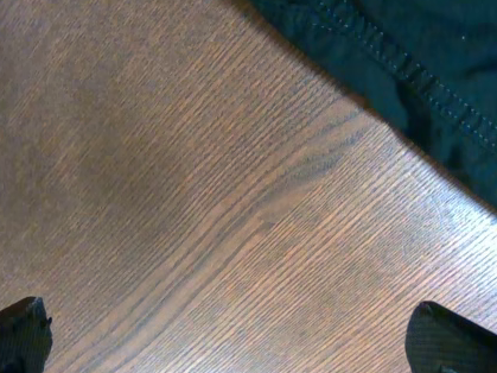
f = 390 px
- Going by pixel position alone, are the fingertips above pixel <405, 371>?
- Yes.
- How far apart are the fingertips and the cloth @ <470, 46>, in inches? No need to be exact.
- 6 inches.
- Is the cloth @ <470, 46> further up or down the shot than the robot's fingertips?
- Up.
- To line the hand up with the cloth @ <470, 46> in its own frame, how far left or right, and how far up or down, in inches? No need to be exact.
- Right 4 inches; up 2 inches.
